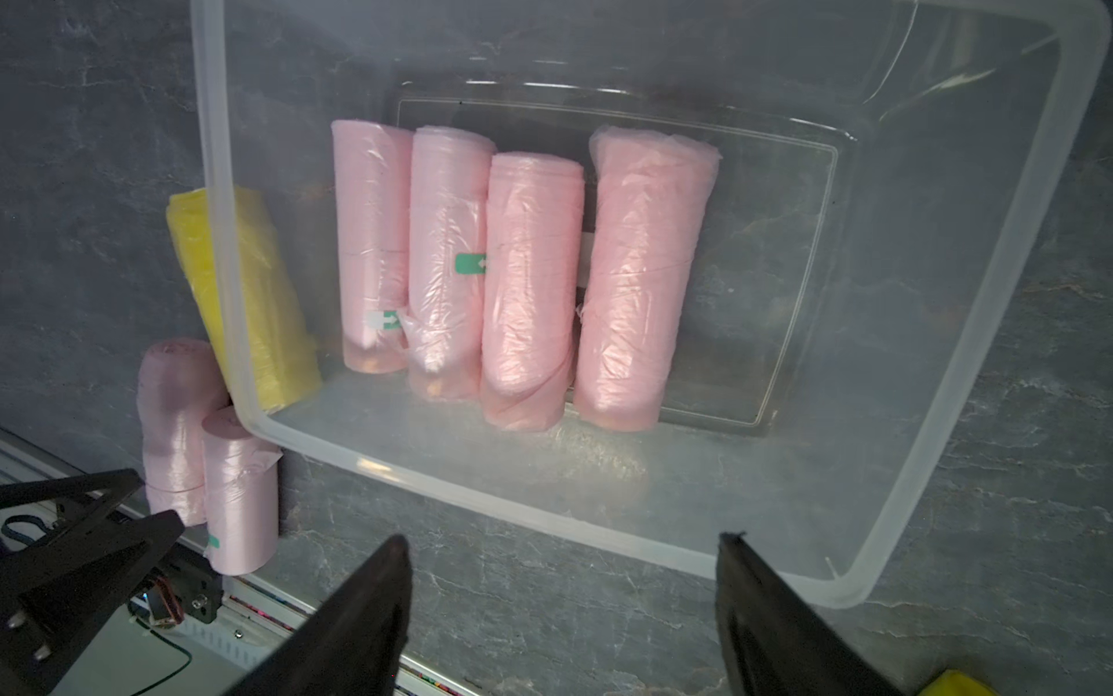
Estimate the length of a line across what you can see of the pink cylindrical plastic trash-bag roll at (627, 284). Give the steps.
Real size ~ 13.1 cm
Opposite edges: (600, 425), (658, 133)
Size in pixels = sqrt((658 - 600)**2 + (425 - 133)**2) = 298 px
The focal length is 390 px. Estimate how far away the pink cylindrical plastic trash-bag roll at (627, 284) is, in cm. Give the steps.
Depth = focal length * real size / size in pixels = 390 * 13.1 / 298 = 17.1 cm
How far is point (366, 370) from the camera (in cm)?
22.8
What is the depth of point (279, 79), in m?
0.245
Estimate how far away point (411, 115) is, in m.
0.233
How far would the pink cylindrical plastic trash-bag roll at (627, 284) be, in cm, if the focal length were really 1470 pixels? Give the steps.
Depth = focal length * real size / size in pixels = 1470 * 13.1 / 298 = 64.6 cm
